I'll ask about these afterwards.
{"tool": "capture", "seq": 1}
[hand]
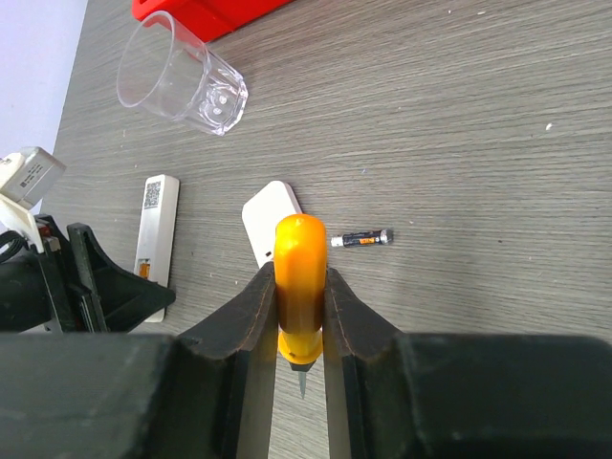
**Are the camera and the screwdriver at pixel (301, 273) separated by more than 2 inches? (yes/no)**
yes

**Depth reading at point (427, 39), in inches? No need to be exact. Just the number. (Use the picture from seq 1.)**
10

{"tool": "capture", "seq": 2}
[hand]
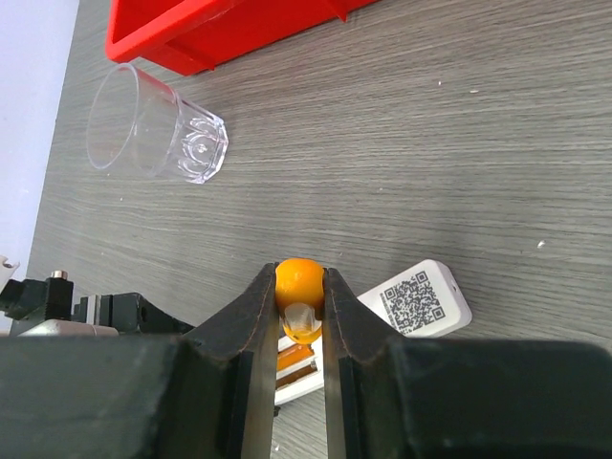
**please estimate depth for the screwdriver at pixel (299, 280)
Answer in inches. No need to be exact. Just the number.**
5

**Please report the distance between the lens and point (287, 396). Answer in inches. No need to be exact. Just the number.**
9

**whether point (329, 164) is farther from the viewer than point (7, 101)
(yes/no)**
no

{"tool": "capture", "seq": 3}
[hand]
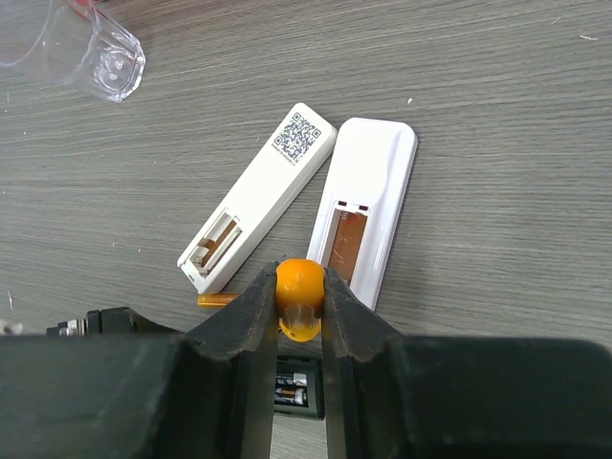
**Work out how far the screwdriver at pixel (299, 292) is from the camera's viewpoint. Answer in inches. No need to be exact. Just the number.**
4

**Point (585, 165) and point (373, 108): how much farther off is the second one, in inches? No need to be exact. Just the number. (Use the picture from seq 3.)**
2

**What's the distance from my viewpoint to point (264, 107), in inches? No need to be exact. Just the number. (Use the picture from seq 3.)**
11

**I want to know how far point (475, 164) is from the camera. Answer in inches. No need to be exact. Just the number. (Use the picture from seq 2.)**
8

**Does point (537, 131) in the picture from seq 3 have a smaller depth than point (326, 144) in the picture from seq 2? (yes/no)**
yes

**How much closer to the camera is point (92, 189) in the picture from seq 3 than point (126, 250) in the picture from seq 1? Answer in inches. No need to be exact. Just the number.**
3

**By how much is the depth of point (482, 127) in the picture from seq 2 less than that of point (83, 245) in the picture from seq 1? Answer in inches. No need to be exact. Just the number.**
3

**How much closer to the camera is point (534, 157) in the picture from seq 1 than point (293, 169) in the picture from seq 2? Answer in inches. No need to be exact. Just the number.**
3

